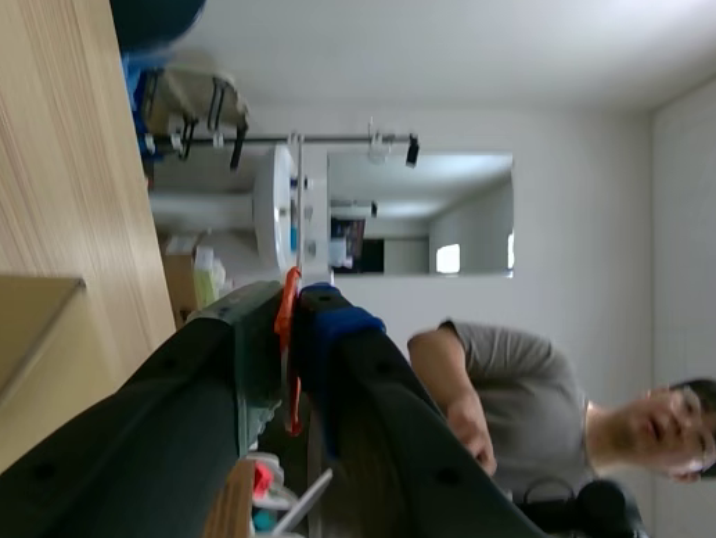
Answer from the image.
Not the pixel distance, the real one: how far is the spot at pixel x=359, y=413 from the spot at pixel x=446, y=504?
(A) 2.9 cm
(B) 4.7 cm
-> (A)
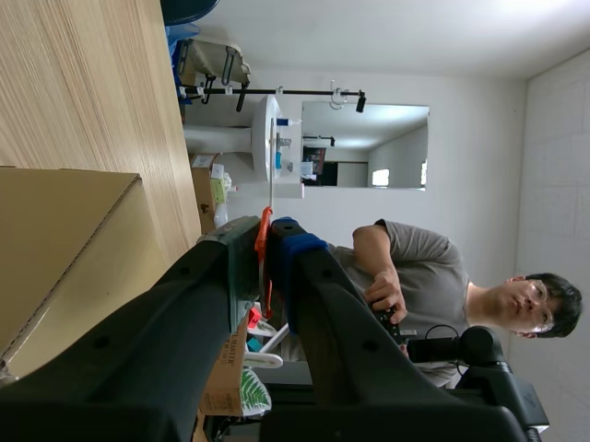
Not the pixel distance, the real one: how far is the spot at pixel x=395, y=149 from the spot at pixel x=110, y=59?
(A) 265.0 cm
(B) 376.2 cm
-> (A)
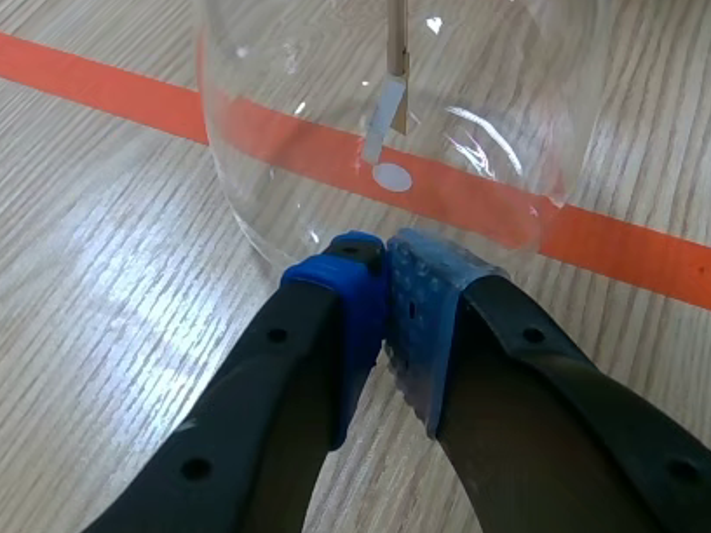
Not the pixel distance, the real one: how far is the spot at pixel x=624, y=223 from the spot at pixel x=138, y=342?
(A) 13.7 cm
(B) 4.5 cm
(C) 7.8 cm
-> (A)
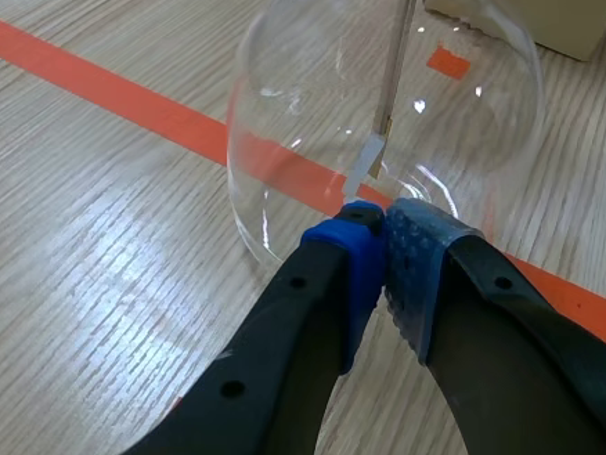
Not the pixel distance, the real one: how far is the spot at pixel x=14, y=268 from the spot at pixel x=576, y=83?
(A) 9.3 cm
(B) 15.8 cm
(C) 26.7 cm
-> (C)
